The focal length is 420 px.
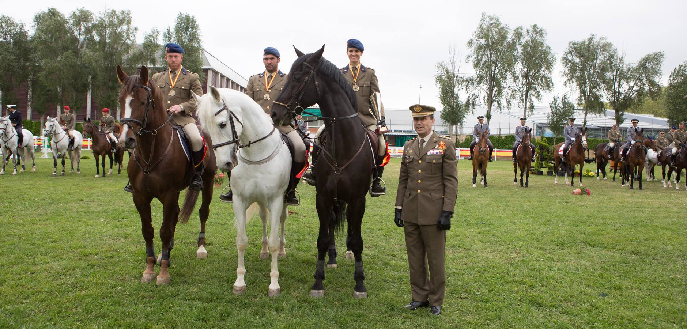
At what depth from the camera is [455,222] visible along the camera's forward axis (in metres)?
9.09

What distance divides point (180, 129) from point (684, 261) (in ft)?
24.6

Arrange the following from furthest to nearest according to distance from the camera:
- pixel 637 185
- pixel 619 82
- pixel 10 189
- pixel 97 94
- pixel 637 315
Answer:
pixel 619 82 > pixel 97 94 > pixel 637 185 > pixel 10 189 > pixel 637 315

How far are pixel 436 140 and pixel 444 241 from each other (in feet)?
3.51

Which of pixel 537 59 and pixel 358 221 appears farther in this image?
pixel 537 59

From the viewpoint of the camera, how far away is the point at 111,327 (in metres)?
3.88

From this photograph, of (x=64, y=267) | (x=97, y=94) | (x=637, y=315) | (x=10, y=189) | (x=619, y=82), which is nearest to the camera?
(x=637, y=315)

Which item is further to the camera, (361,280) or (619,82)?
(619,82)

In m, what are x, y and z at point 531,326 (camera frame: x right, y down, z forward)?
(1.81, 1.56, 4.04)

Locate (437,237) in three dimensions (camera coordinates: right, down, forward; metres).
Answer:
(0.97, 0.75, 4.32)

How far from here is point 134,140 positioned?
4578mm

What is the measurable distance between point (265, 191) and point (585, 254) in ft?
17.1

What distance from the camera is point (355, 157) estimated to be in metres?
4.90

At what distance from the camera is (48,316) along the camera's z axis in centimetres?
402

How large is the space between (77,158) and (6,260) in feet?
45.8

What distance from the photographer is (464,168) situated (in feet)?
84.3

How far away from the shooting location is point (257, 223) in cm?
866

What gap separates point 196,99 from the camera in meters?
4.74

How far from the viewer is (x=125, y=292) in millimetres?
4742

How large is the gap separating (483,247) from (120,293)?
5.41 m

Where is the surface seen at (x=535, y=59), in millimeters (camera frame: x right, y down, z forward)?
(20836, -11349, 45500)

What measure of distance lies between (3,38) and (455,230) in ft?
168

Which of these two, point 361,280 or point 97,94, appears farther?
point 97,94
